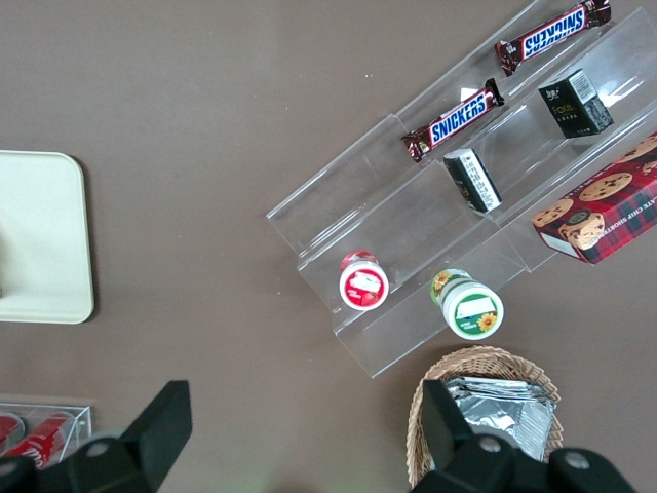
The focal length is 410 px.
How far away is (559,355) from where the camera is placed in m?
0.649

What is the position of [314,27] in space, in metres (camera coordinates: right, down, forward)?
(-0.027, -0.289, 0.546)

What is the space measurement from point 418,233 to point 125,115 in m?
0.446

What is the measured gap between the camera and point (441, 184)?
1.935 feet

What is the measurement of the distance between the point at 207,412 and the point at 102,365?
0.182 meters

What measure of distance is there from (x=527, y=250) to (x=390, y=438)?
37.9 centimetres

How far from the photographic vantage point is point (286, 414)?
66.2 centimetres

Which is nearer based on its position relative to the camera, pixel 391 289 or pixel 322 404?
pixel 391 289

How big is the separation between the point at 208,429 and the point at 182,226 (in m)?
0.336

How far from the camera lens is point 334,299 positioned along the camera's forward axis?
1.829 feet

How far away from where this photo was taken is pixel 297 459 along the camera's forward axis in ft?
2.218

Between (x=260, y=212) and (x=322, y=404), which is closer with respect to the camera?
(x=260, y=212)

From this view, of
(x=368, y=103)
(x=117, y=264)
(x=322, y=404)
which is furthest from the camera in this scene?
(x=322, y=404)

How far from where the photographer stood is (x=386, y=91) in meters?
0.564

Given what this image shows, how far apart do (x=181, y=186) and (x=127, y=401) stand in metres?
0.363

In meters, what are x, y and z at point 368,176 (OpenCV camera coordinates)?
(0.048, -0.097, 0.586)

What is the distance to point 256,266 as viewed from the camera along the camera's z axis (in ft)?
2.013

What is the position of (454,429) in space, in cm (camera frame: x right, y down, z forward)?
(3.2, 5.0, 10.9)

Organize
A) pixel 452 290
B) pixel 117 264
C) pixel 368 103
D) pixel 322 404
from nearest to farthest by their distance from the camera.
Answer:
pixel 452 290 < pixel 368 103 < pixel 117 264 < pixel 322 404

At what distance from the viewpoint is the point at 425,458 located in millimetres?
640

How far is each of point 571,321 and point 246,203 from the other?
1.741ft

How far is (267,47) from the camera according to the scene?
551 millimetres

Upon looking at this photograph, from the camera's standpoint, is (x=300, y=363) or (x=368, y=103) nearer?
(x=368, y=103)
